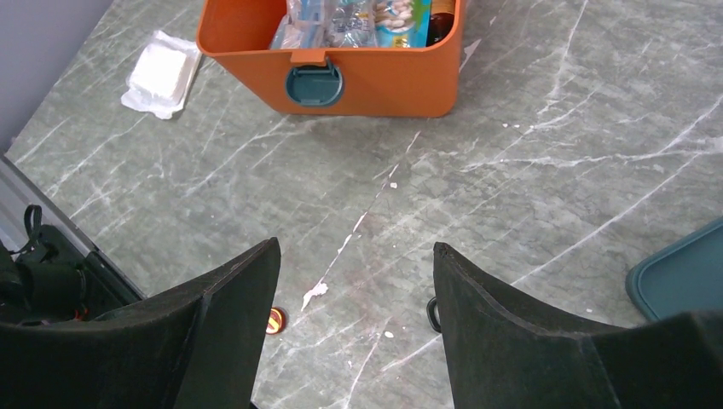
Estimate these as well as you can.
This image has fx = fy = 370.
(1) camera to the spot at pixel (425, 90) distance pls
Solution: Around 31.6 cm.
(2) Compared with the spot at pixel (305, 228), is the spot at pixel (159, 33) closer to the camera? (Y/N)
Solution: N.
(3) Let me check the distance from the spot at pixel (277, 389) to the spot at pixel (425, 90).
Solution: Around 31.3 cm.
(4) What's the depth of the spot at pixel (209, 195) in this frame?
Solution: Around 42.5 cm.
(5) Guess how far the spot at pixel (668, 103) is from the lens.
Solution: Around 32.4 cm.
(6) Depth comparison between the spot at pixel (448, 320) and the spot at pixel (277, 389): which is farther?
Solution: The spot at pixel (277, 389).
